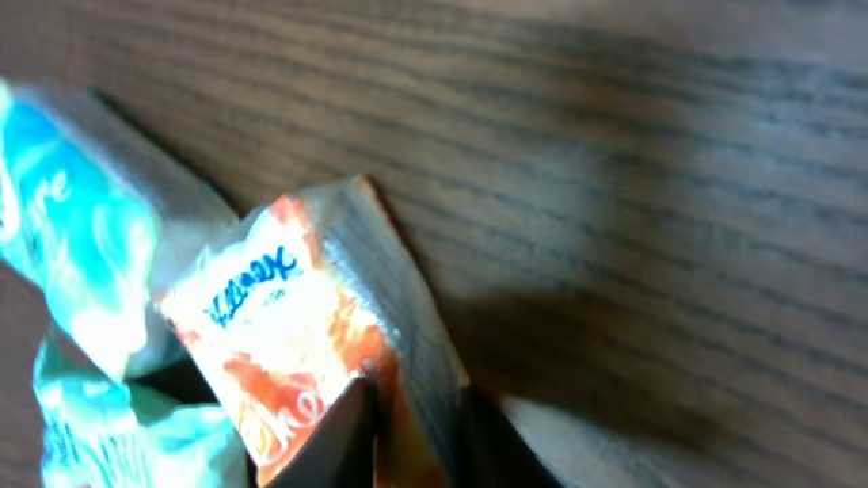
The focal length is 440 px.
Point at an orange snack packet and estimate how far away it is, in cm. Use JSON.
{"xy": [300, 309], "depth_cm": 8.9}
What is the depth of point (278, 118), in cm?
11.4
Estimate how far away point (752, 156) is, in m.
0.077
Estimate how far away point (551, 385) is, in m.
0.098
